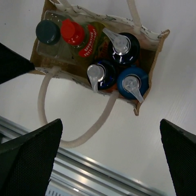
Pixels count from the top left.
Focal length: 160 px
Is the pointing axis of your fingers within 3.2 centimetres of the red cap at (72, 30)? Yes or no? No
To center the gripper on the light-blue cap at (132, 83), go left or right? Right
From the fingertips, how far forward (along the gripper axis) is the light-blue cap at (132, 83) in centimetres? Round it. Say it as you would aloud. Eight centimetres
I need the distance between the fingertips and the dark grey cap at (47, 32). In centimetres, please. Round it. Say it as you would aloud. Eighteen centimetres
